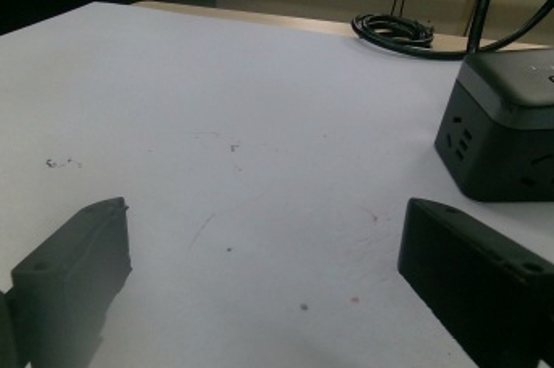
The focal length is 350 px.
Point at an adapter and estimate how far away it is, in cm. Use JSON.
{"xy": [504, 141], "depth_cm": 15.7}
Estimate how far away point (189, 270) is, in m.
0.169
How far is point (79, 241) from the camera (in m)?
0.077
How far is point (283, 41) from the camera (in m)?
0.370
